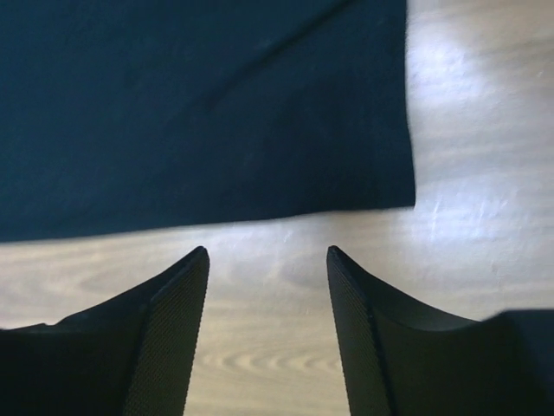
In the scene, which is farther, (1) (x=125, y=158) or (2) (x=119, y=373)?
(1) (x=125, y=158)

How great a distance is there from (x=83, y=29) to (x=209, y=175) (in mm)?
110

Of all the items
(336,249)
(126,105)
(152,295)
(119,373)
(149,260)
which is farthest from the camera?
(149,260)

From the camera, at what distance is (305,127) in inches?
7.12

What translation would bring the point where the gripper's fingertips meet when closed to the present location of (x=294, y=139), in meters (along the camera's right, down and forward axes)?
(0.014, -0.057, 0.035)

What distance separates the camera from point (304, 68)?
172 mm

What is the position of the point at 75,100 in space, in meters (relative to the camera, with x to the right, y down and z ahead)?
(-0.127, -0.068, 0.209)

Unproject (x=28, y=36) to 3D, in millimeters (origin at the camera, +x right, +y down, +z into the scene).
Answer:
(-152, -105, 204)

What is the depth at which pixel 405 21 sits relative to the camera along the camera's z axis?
15.7 centimetres

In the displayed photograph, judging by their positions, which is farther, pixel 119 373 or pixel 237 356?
pixel 237 356

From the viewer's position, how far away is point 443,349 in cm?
4.6

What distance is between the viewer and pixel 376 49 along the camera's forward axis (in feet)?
0.533

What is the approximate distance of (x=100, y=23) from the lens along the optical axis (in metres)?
0.191

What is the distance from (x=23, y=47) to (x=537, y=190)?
30.1cm

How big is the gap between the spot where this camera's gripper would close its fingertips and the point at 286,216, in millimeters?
54

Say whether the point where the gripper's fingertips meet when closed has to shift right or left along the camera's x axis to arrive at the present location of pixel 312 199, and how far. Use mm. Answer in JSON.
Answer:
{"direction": "right", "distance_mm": 25}

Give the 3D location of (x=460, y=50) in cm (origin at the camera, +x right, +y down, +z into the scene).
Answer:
(8.4, -7.4, 15.6)

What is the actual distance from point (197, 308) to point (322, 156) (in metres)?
0.102

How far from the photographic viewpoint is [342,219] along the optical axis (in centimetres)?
19.4

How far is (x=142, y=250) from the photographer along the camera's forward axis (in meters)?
0.234

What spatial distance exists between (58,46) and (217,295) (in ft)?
0.598

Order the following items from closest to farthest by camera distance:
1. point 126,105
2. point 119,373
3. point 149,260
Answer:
1. point 119,373
2. point 126,105
3. point 149,260

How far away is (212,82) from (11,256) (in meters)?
0.221

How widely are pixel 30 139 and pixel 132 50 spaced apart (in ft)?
0.328

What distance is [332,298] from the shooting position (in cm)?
13.7

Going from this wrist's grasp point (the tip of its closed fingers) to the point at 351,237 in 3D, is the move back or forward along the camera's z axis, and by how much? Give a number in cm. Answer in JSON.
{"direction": "forward", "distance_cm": 4.7}
